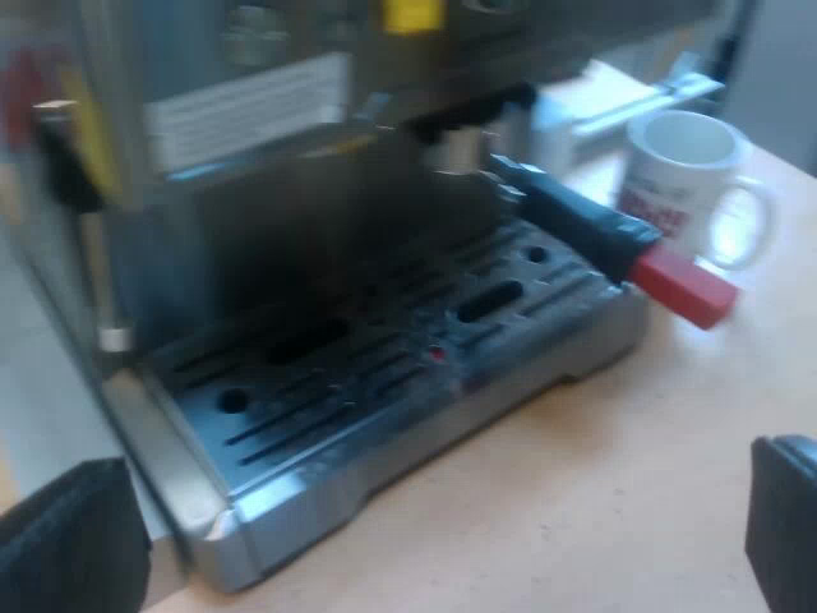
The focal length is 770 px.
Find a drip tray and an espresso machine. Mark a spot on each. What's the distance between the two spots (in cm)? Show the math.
Drip tray: pixel (301, 409), depth ≈ 41.4 cm
Espresso machine: pixel (282, 252), depth ≈ 46.1 cm
Difference in the image plane ≈ 9.0 cm
Depth difference = 46.1 − 41.4 = 4.7 cm
Total distance = √(difference in the image plane² + depth difference²) = √(9.0² + 4.7²) = 10.2 cm
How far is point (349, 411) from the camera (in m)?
0.41
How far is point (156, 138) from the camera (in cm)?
24.6
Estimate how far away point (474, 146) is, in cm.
40.3
